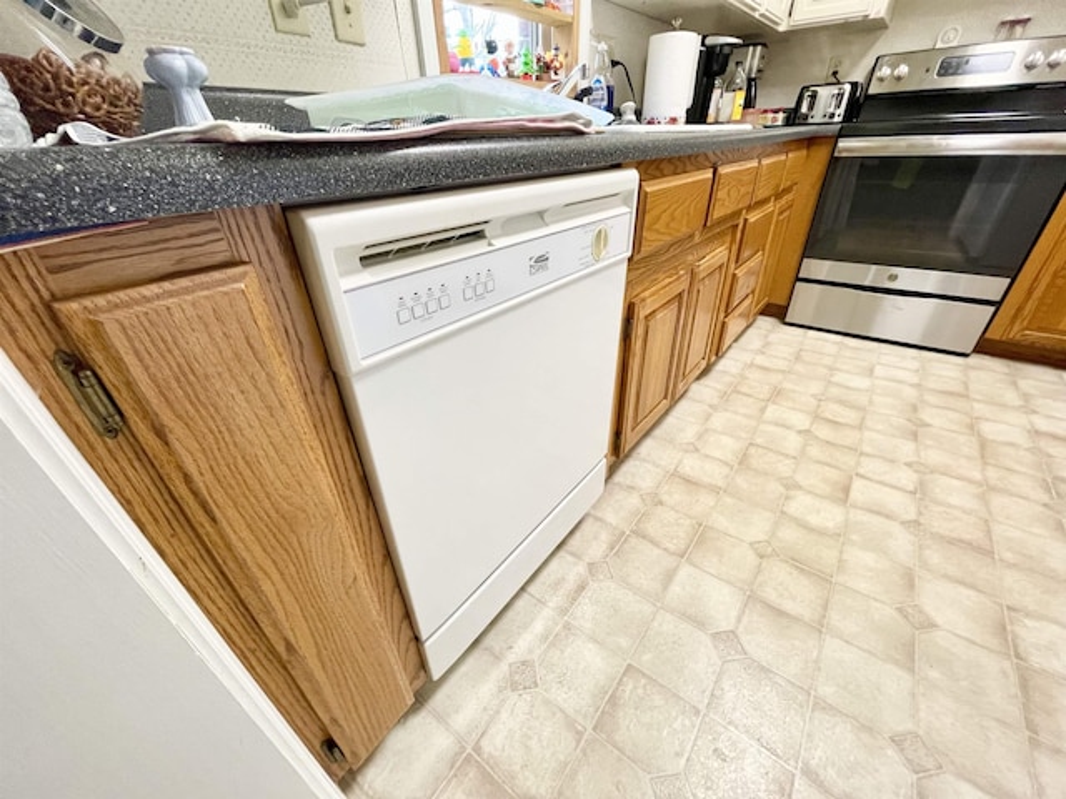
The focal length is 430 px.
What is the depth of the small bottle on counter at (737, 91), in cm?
186.0
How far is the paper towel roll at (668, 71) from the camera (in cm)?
155.5
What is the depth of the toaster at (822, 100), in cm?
179.3
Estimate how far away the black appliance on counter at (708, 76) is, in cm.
174.9
